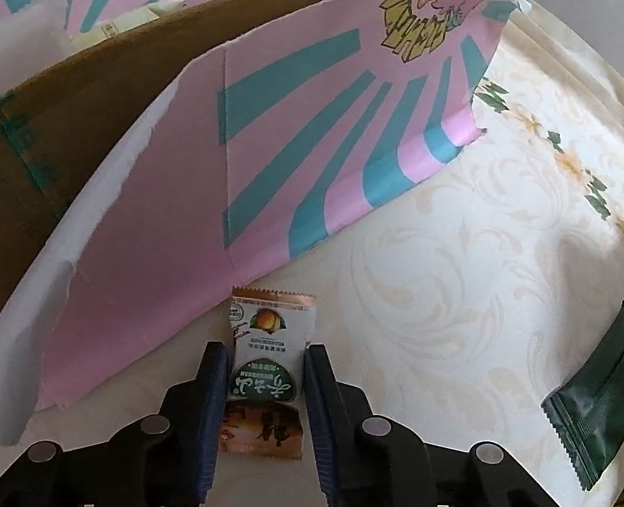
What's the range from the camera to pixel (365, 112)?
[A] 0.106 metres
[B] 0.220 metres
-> A
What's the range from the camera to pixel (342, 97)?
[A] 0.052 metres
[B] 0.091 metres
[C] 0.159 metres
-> B
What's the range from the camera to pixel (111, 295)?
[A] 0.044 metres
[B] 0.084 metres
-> B
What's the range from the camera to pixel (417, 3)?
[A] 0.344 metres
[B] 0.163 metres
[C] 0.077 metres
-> C
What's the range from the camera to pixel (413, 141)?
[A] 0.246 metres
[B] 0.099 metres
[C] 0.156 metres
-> C
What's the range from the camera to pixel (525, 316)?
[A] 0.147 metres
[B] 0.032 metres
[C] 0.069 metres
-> A
